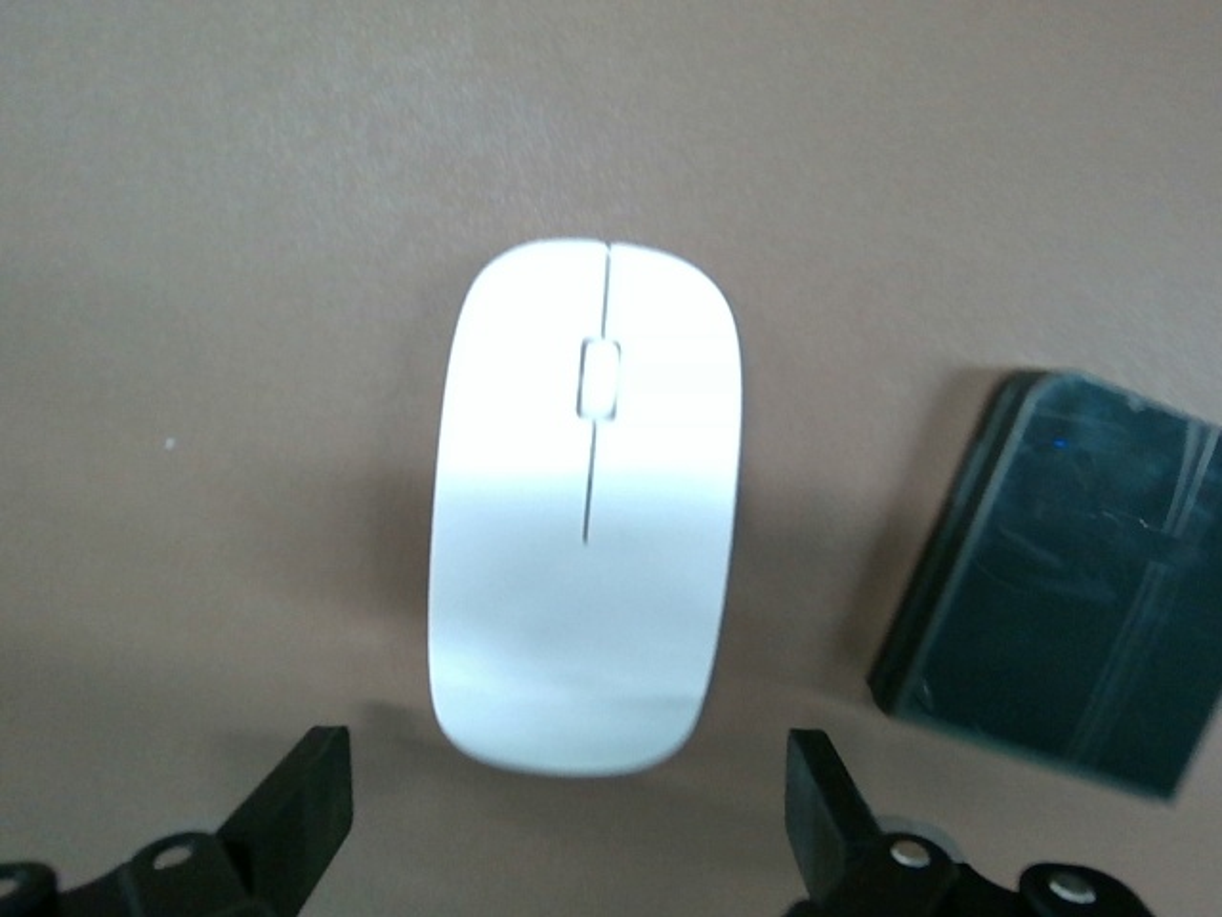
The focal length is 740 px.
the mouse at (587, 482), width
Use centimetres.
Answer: 5.6 centimetres
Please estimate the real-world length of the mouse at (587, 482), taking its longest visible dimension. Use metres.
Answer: 0.104 metres
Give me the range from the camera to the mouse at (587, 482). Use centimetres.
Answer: 13.7 centimetres
